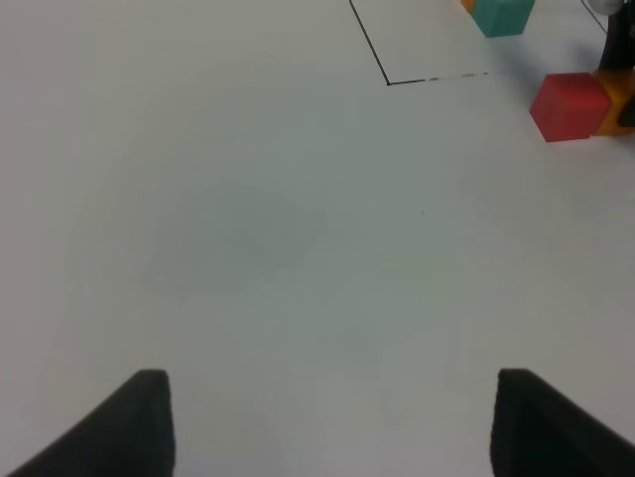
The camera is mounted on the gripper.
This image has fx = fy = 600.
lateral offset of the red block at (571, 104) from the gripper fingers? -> 19.1 cm right.
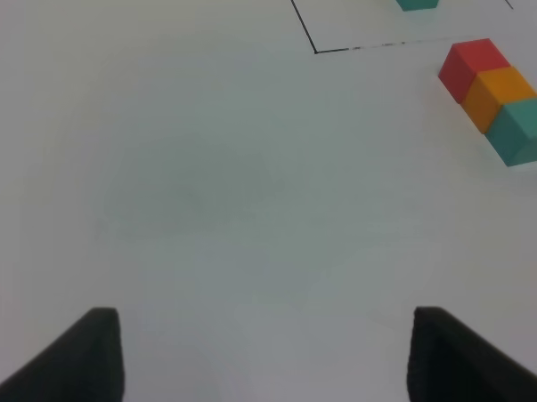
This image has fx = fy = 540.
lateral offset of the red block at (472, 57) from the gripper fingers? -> 18.8 cm right.
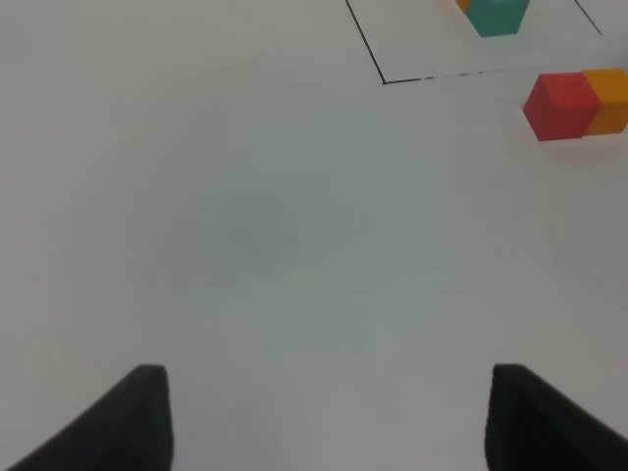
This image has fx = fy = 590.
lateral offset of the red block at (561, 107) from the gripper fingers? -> 18.8 cm right.
